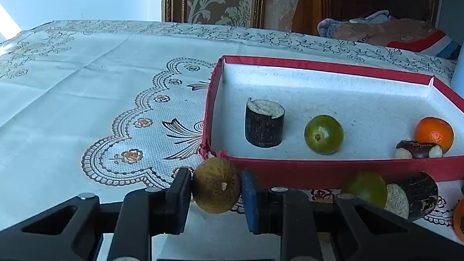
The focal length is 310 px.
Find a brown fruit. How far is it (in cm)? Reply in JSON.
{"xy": [217, 185], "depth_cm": 13.8}
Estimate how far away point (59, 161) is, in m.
0.220
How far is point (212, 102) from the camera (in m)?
0.271
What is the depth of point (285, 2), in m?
1.238
